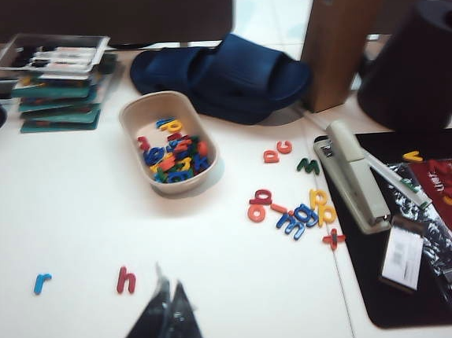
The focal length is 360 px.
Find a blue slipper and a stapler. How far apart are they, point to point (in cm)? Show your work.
Blue slipper: pixel (224, 74), depth ≈ 54.2 cm
Stapler: pixel (353, 172), depth ≈ 46.8 cm
Difference in the image plane ≈ 22.0 cm
Depth difference = 54.2 − 46.8 = 7.4 cm
Distance = √(difference in the image plane² + depth difference²) = √(22.0² + 7.4²) = 23.2 cm
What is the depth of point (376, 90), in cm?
57.8
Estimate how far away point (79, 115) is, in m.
0.608
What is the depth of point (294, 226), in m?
0.475
